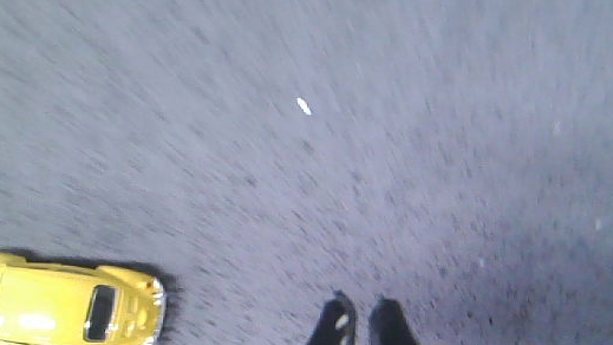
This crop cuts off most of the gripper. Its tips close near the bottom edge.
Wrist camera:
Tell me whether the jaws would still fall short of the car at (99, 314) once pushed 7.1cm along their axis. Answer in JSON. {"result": true}
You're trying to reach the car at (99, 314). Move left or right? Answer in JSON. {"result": "left"}
